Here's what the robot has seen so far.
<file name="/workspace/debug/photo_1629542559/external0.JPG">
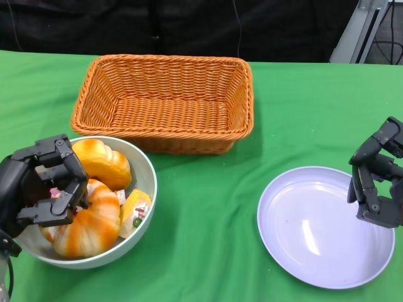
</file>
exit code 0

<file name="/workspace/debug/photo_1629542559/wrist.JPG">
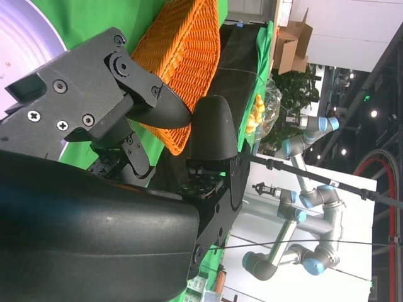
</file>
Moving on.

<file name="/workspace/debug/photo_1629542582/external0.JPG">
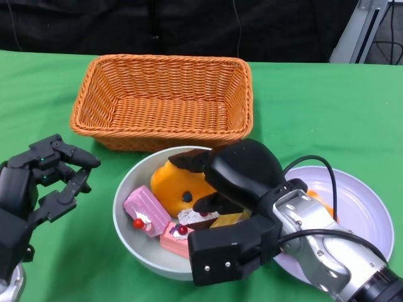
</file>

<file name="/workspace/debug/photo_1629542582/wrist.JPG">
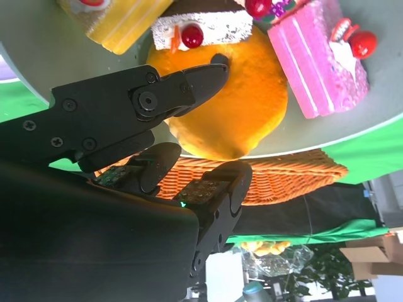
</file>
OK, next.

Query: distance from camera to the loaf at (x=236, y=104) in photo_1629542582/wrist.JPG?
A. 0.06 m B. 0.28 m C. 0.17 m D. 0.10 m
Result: C.
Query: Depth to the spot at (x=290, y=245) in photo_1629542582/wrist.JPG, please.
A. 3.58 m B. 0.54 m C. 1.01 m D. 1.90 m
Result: C.
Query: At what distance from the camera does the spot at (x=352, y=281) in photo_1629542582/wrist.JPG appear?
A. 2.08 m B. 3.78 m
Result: B.
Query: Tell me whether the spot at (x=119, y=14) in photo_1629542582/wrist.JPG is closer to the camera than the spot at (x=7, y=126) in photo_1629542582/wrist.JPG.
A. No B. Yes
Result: A.
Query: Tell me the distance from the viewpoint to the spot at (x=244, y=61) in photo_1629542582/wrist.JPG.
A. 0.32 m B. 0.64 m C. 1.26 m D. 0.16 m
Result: D.
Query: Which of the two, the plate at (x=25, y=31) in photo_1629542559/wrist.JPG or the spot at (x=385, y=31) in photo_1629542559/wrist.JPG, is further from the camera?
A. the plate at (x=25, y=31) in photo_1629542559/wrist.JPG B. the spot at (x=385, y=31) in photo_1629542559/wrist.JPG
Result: B.
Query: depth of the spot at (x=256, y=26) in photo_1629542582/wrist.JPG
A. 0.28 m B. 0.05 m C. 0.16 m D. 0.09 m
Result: C.
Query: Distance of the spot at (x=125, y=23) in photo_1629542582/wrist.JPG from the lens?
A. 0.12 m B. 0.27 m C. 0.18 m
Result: A.
